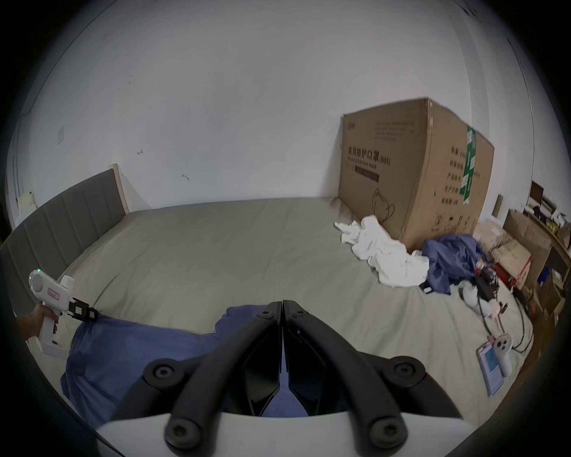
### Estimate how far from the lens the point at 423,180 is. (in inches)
About 13.5 in from the camera.

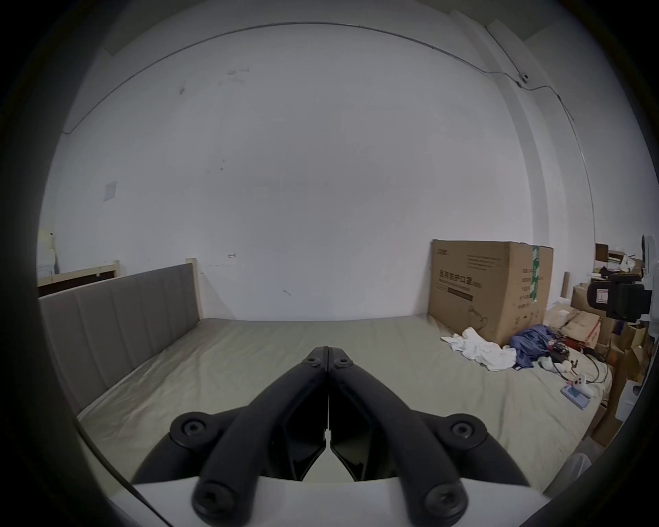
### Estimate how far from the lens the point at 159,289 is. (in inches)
About 26.2 in from the camera.

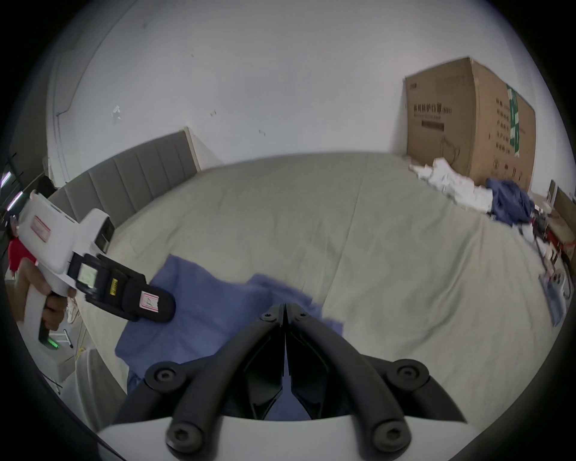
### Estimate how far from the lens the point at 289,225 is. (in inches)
About 13.5 in from the camera.

